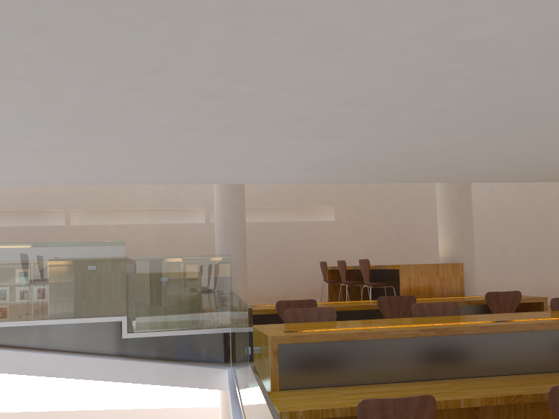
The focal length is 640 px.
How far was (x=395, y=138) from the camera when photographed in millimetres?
1228

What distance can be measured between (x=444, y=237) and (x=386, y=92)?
7.26 metres

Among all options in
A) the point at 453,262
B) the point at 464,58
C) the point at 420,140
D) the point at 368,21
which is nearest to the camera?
the point at 368,21

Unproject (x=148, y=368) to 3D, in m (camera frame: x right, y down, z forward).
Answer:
(-1.33, 1.62, 6.45)

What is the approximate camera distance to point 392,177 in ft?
5.79

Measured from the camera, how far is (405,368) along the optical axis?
380 centimetres

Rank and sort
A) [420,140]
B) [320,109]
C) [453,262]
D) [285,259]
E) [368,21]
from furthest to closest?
1. [285,259]
2. [453,262]
3. [420,140]
4. [320,109]
5. [368,21]

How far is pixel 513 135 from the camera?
124 centimetres

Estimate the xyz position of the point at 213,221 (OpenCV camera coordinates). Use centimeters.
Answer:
(-111, 19, 1070)

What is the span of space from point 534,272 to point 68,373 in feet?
20.8

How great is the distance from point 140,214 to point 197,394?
3084 millimetres

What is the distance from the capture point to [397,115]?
1.04 meters

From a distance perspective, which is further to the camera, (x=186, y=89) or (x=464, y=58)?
(x=186, y=89)

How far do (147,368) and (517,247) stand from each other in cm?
578

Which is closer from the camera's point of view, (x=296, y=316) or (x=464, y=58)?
(x=464, y=58)

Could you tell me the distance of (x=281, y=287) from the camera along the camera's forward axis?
34.7 feet

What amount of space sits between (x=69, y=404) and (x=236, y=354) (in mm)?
5658

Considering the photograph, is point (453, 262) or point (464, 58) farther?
point (453, 262)

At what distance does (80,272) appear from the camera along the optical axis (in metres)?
6.39

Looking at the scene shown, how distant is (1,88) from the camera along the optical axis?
2.68 ft

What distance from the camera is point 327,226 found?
10840mm

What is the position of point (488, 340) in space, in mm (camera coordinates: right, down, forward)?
(1285, 807, 3911)

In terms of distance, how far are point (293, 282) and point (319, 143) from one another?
9.47 meters
